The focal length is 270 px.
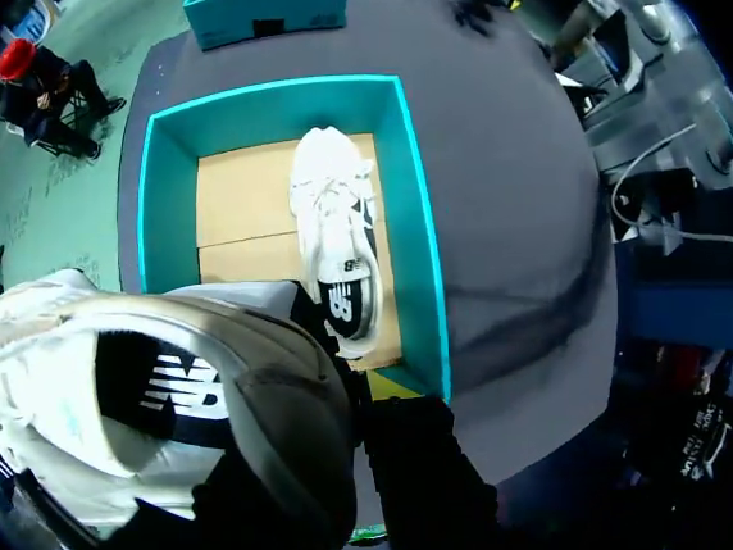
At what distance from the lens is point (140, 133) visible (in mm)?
315

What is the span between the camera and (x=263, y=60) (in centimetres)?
35.7

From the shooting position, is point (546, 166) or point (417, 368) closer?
point (417, 368)

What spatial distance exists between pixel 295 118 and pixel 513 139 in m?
0.415

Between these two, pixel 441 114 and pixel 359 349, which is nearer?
pixel 359 349

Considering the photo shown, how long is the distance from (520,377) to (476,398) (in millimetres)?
106

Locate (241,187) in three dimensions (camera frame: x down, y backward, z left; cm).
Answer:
(-12.6, -34.8, 17.9)

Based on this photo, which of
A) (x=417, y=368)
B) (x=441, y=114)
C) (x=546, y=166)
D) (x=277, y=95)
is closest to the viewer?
(x=277, y=95)

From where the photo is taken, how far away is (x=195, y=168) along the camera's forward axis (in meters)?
0.330

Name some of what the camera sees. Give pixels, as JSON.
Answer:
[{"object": "lifted sneaker", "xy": [108, 391]}]

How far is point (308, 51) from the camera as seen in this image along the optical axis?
1.220ft

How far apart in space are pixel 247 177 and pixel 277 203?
63 mm

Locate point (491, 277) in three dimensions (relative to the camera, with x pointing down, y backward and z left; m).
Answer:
(0.004, -0.419, -0.208)

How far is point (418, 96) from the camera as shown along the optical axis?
0.404m

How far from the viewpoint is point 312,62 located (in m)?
0.373

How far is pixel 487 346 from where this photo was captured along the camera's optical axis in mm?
417

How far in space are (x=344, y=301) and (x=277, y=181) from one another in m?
0.196

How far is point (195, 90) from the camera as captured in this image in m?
0.334
